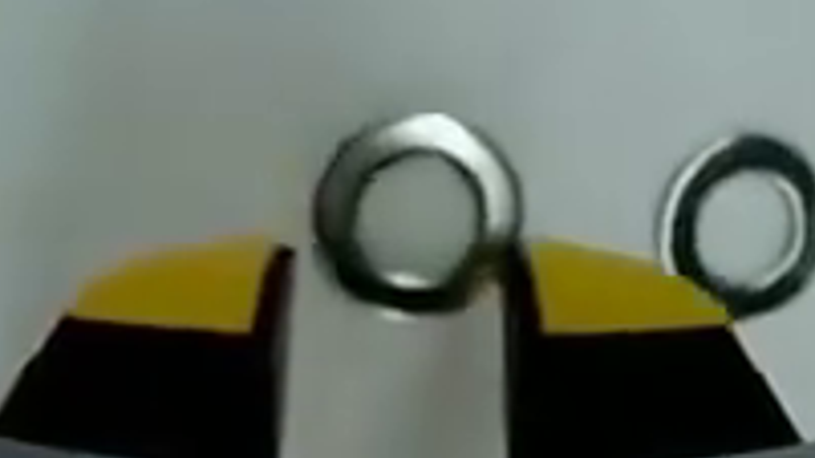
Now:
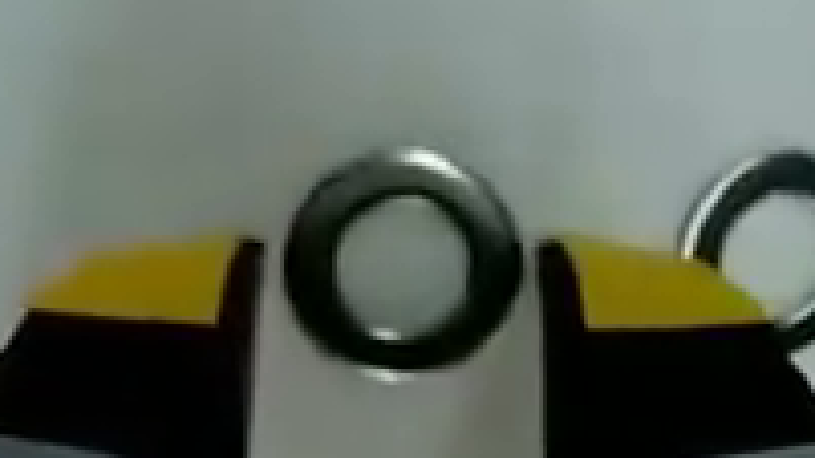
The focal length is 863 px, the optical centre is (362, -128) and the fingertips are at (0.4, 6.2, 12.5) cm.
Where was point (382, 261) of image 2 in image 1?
[399, 213]
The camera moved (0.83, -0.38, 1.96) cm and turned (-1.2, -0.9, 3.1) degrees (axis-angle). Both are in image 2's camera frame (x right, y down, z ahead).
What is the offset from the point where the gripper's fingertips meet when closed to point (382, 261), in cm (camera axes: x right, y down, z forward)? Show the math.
Match in image 1: (399, 213)
Lens distortion: too large to triangulate
Estimated depth: about 12.0 cm
Right of the camera: about 0.3 cm
Down from the camera: about 5.8 cm
From the fingertips = (right, down, depth) - fingertips = (0.3, 5.8, 12.0) - (0.4, 6.2, 12.5) = (-0.1, -0.4, -0.5) cm
Between the fingers? yes
